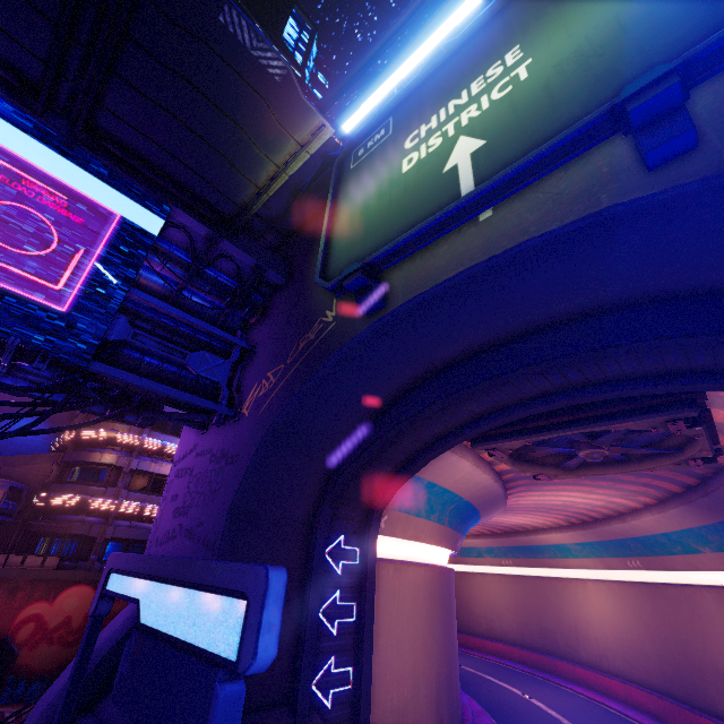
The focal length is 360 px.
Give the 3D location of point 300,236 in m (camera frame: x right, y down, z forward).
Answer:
(-2.13, -4.31, 12.49)

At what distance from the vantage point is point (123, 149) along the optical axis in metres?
8.47

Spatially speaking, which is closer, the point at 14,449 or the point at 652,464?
the point at 652,464

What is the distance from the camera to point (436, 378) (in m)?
9.18

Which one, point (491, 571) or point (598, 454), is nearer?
point (598, 454)

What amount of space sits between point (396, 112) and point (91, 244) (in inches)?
319

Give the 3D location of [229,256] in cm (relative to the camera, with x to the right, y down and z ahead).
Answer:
(-398, -317, 1084)

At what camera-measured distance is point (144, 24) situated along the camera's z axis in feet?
21.7

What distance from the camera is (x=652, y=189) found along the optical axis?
465 centimetres

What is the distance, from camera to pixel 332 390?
892 centimetres

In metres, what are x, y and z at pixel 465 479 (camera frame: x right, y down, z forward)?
(4.06, 4.60, 14.21)

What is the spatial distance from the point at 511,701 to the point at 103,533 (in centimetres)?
3057

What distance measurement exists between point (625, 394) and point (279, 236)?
10.8 metres

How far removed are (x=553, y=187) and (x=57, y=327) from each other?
32.2ft

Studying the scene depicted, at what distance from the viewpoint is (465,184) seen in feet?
20.7

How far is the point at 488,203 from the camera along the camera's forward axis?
5.98 metres

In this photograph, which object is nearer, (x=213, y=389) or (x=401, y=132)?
(x=401, y=132)

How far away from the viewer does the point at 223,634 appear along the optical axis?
378cm

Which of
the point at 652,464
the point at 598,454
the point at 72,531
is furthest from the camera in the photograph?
the point at 72,531

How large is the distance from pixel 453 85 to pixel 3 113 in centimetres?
916

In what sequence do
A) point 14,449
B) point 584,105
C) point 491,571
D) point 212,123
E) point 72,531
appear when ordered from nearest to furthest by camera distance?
point 584,105, point 212,123, point 72,531, point 14,449, point 491,571

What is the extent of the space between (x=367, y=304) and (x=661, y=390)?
6604 mm

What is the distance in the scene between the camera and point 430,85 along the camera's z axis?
880cm
